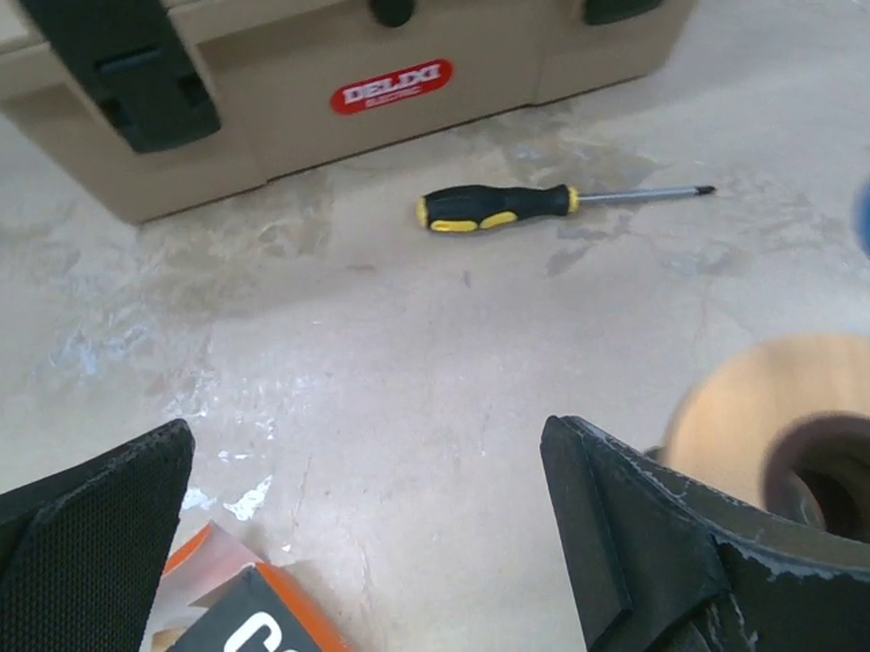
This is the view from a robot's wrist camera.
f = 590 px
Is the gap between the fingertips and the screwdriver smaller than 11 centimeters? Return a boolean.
False
